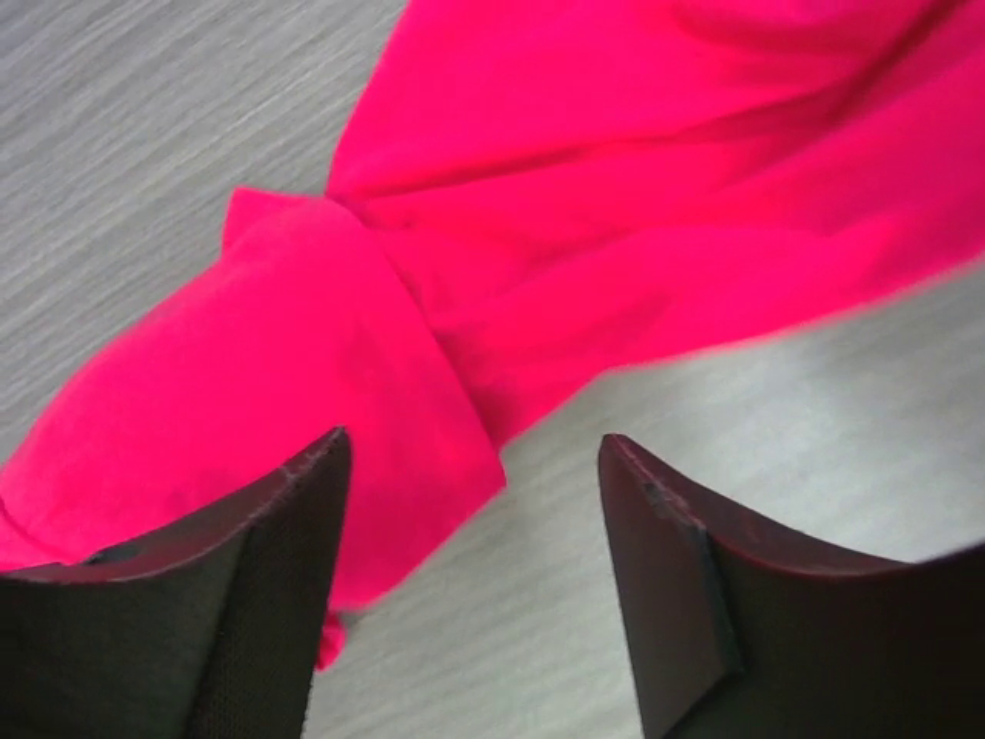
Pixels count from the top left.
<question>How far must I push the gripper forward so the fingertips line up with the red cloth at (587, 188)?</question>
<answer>Still 0.117 m.</answer>
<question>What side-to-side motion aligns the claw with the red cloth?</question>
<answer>From here, 0.040 m right.</answer>
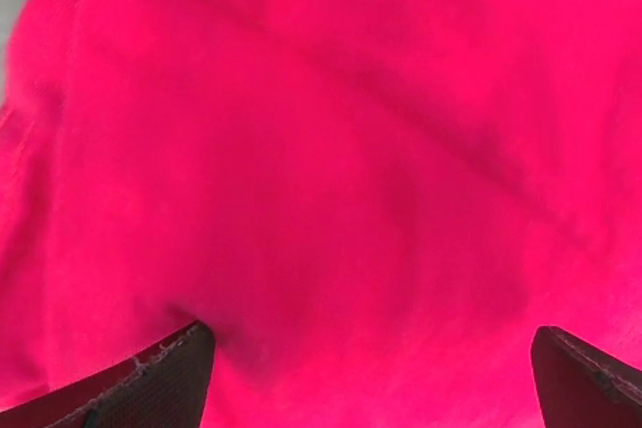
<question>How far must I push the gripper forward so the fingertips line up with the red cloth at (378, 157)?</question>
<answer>Still 0.033 m.</answer>
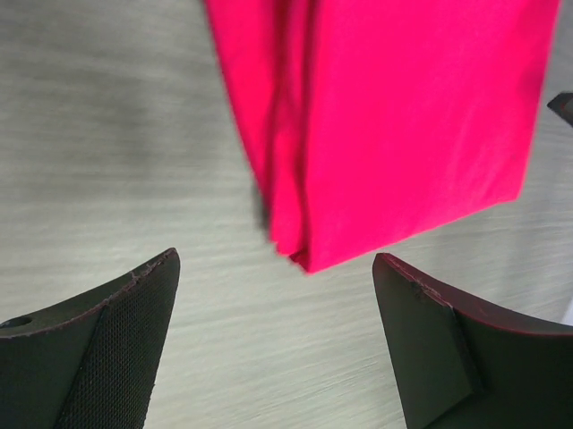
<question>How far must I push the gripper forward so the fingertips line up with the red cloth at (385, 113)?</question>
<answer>Still 0.104 m.</answer>
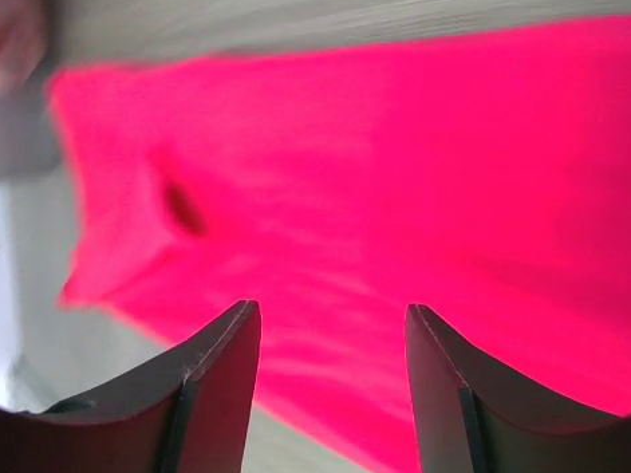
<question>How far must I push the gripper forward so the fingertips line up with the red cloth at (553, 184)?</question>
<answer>Still 0.049 m.</answer>
